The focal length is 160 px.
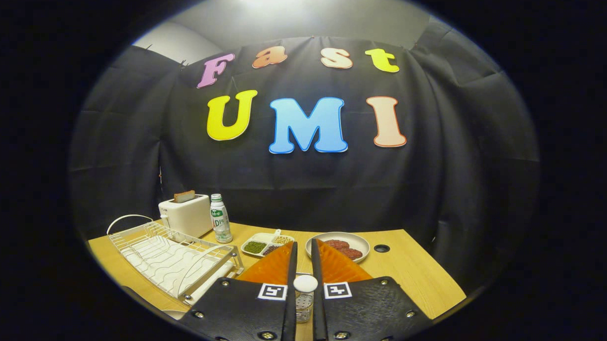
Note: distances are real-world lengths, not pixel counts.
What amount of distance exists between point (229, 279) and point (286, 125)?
0.714m

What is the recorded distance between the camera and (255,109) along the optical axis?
0.720 meters

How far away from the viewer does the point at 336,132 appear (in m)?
0.691

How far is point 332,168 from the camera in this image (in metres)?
0.693

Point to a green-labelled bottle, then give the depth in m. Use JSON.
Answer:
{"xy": [220, 218], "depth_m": 0.461}

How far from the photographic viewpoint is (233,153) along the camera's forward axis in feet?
2.390

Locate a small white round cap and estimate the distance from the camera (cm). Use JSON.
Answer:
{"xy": [306, 283], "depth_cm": 7.0}

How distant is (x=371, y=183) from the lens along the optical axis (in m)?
0.672

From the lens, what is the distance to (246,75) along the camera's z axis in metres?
0.723

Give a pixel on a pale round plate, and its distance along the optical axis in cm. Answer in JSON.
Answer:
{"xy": [364, 242], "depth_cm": 44.8}

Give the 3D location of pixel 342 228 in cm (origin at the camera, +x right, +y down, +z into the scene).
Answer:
(17.8, 30.4, 68.2)

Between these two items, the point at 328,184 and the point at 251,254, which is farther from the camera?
the point at 328,184

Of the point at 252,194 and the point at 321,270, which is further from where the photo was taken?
the point at 252,194

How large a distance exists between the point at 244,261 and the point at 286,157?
0.504 meters

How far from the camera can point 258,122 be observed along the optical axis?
2.357 feet

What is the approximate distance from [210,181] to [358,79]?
38.12 inches

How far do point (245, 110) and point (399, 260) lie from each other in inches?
36.86

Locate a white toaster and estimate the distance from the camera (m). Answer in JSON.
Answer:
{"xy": [185, 216], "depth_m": 0.412}

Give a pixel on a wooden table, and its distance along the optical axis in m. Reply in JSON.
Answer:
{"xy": [416, 275], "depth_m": 0.244}

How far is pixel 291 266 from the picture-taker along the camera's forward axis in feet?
0.302

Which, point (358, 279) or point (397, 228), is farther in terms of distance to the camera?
point (397, 228)

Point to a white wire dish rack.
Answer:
(168, 258)

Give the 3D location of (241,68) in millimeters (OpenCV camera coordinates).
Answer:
(-371, -698, 726)
